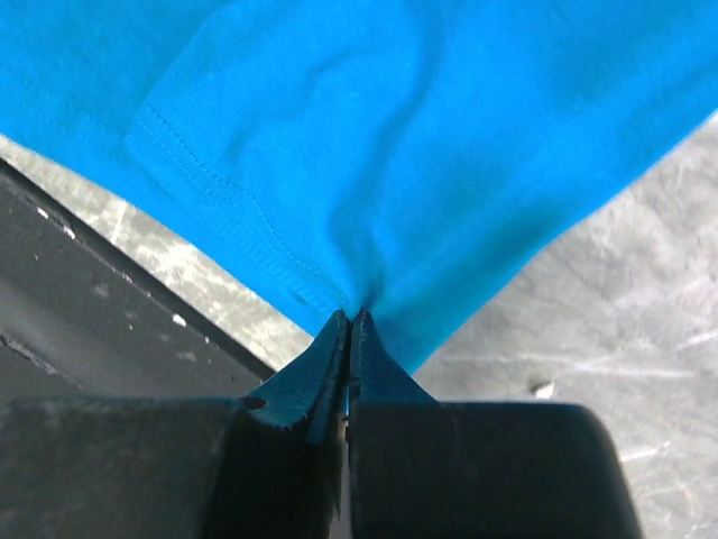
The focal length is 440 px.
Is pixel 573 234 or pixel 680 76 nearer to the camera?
pixel 680 76

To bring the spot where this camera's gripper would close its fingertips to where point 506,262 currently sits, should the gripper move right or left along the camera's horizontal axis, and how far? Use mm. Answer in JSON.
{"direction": "right", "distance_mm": 51}

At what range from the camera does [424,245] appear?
0.477 ft

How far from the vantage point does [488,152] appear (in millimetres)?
134

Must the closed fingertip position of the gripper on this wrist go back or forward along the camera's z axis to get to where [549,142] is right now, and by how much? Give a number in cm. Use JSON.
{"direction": "back", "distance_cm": 1.8}

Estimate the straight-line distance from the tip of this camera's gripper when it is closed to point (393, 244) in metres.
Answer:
0.030

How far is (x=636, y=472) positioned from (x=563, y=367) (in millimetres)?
66

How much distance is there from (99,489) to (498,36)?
13.4cm

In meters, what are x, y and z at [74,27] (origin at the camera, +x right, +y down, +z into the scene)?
(-0.090, -0.074, 0.134)

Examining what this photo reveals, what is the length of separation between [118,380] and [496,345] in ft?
0.526

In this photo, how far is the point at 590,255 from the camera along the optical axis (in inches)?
5.93

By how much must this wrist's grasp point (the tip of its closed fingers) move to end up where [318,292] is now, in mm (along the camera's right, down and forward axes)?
(-12, -10, 7)

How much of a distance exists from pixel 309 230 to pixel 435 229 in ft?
0.137

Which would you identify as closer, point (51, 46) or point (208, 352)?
point (51, 46)

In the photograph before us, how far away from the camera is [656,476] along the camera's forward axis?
0.188 metres

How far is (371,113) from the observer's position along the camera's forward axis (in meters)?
0.134

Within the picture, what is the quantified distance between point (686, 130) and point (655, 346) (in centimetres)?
7.9

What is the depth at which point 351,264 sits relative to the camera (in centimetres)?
14.8

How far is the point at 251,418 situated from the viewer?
4.0 cm

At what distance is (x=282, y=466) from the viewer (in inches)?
1.98

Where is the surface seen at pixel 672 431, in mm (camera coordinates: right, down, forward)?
(124, 67, 178)

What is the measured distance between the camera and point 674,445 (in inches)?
7.10

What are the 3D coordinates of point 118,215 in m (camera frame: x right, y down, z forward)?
(-0.092, -0.019, 0.162)

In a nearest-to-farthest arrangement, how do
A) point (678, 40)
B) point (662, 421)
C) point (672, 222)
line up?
point (678, 40)
point (672, 222)
point (662, 421)

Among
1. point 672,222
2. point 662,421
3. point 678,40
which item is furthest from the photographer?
point 662,421

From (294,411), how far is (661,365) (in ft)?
0.515

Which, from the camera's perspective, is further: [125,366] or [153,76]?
[125,366]
